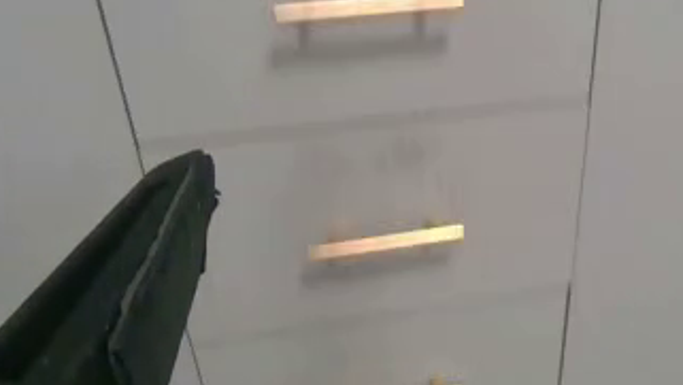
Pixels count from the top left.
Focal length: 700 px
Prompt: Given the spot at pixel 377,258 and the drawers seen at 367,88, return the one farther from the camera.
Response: spot at pixel 377,258

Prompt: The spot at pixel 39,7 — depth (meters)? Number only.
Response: 0.553

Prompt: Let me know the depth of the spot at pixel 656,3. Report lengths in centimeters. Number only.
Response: 60.2

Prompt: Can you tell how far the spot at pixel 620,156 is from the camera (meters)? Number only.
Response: 0.687

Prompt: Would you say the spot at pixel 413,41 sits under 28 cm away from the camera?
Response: no

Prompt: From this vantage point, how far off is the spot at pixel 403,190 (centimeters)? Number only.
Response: 67.5

